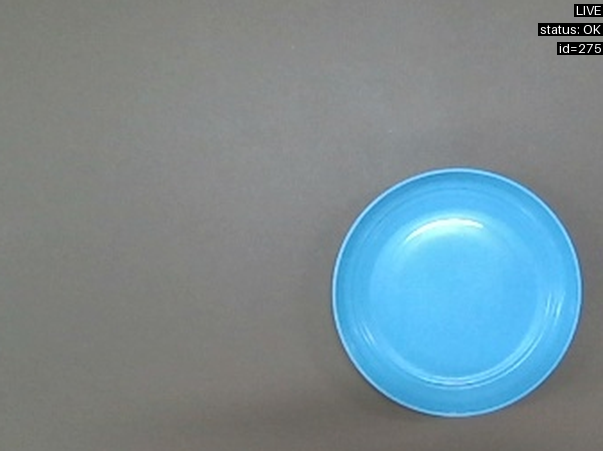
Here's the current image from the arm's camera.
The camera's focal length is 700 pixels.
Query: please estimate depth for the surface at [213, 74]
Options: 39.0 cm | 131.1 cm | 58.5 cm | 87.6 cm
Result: 58.5 cm
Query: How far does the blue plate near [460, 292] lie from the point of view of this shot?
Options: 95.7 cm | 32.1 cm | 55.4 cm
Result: 55.4 cm
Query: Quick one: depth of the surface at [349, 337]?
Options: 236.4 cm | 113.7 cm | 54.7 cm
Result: 54.7 cm
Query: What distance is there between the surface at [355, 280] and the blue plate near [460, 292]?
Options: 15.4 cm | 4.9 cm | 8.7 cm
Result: 8.7 cm
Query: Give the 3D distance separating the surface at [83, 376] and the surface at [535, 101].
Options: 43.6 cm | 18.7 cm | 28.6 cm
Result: 43.6 cm
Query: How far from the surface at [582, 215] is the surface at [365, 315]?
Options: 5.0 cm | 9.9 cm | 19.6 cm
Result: 19.6 cm
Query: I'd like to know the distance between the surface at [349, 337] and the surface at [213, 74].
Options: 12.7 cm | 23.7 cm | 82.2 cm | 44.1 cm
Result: 23.7 cm
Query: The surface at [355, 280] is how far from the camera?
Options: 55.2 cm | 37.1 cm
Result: 55.2 cm
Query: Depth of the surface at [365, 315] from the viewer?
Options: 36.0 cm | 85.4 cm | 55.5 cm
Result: 55.5 cm
